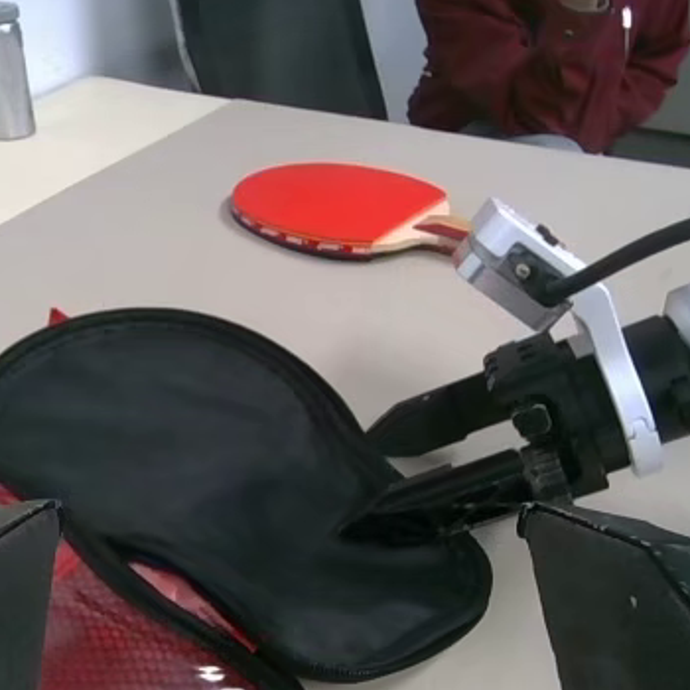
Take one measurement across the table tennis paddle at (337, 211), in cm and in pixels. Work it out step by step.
True size ≈ 16.3 cm
Endpoints: (233, 211), (448, 211)
Size in pixels = 448 − 233 = 215 px
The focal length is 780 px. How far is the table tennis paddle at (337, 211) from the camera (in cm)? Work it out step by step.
Depth = focal length × true size / size in pixels = 780 × 16.3 / 215 = 59.1 cm
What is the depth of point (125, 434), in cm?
39.2
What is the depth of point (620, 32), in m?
1.063
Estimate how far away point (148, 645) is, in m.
0.271
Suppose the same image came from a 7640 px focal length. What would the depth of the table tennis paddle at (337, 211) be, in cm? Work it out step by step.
Depth = focal length × true size / size in pixels = 7640 × 16.3 / 215 = 579.2 cm
